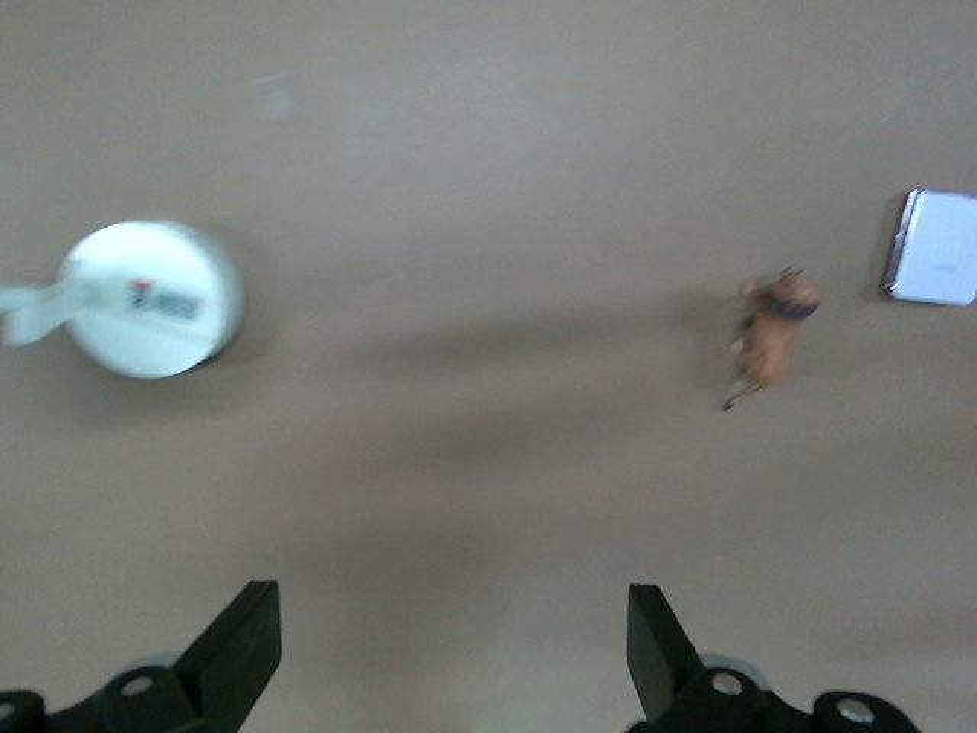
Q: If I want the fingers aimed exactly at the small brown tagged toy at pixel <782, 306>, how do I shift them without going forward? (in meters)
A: 0.237 right and 0.088 up
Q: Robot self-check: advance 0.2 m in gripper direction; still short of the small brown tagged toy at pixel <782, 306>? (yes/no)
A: Yes.
